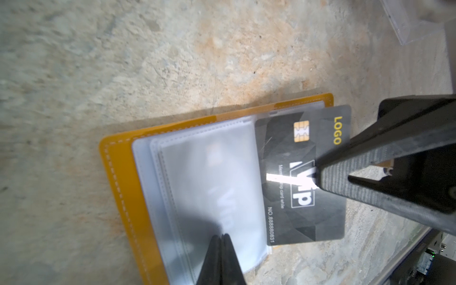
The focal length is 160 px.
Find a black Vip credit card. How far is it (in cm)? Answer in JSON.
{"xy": [304, 211], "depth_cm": 10.7}
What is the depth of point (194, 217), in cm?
9.1
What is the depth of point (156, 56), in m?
0.076
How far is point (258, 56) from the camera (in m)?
0.100
